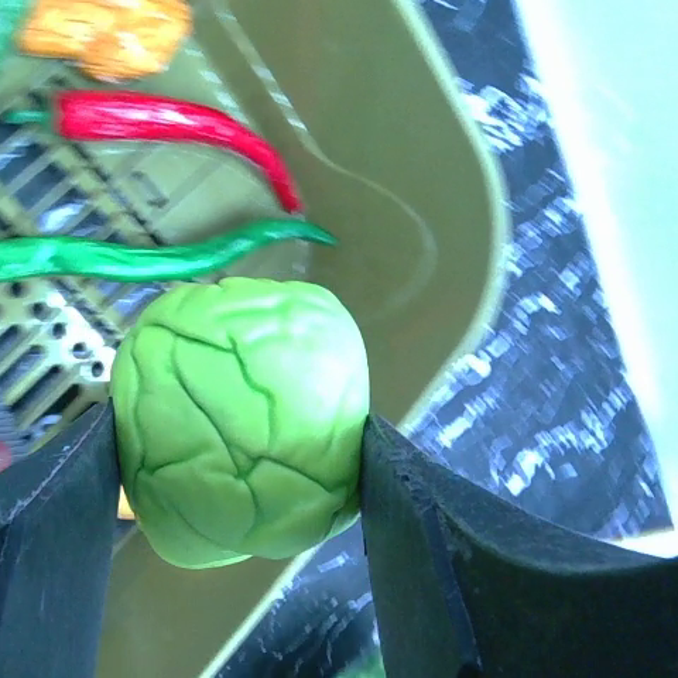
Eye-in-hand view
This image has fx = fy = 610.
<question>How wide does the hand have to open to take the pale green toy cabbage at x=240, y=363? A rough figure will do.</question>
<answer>about 2 in</answer>
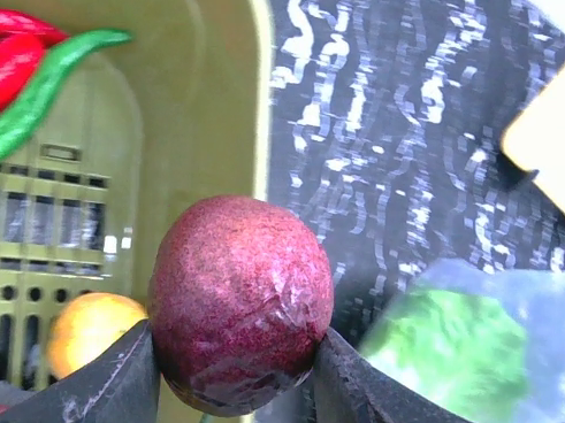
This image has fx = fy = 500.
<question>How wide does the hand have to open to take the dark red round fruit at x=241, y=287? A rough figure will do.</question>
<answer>about 2 in</answer>
